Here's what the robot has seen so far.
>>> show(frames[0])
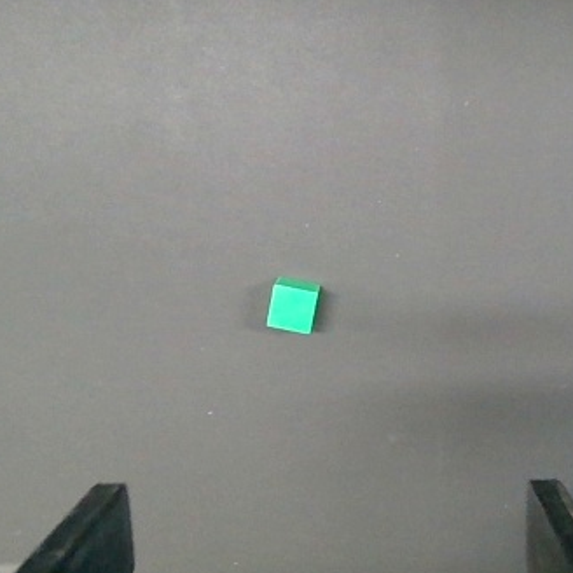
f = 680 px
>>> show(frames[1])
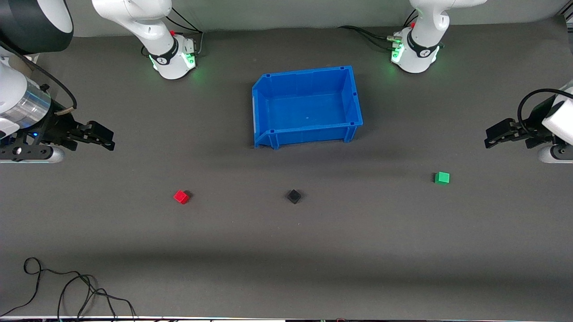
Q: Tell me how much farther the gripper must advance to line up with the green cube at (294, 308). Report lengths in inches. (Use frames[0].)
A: 15.6 in along the approach axis.
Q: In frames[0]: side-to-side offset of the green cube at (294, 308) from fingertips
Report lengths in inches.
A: Around 2.2 in left.
